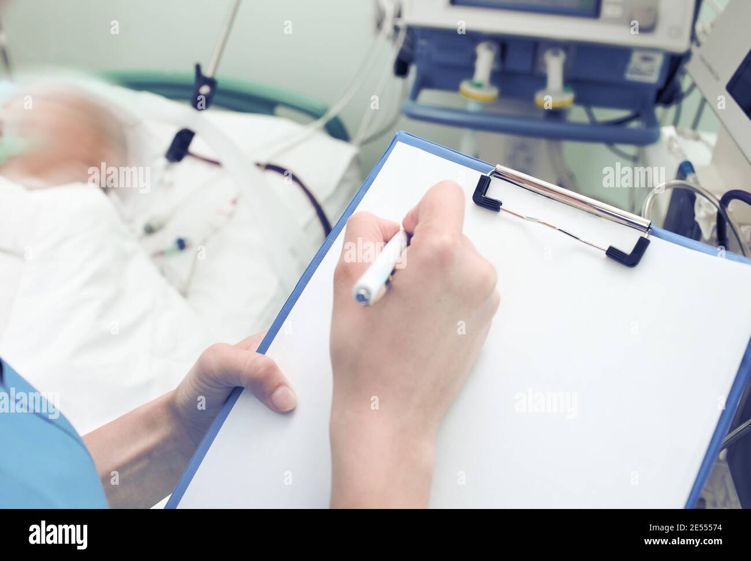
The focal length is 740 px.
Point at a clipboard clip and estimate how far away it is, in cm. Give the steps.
Pixel: (570, 201)
Edge pixels: (480, 177), (648, 242)
Size in pixels = sqrt((648 - 480)**2 + (242 - 177)**2) = 180 px
Actual size ~ 11.5 cm
Depth = focal length * actual size / size in pixels = 740 * 11.5 / 180 = 47.3 cm
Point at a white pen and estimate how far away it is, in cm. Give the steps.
Pixel: (380, 270)
Edge pixels: (359, 302), (405, 232)
Size in pixels = sqrt((405 - 359)**2 + (302 - 232)**2) = 84 px
Actual size ~ 4.5 cm
Depth = focal length * actual size / size in pixels = 740 * 4.5 / 84 = 39.6 cm
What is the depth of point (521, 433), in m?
0.445
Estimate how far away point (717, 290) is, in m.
0.444
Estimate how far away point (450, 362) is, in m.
0.428
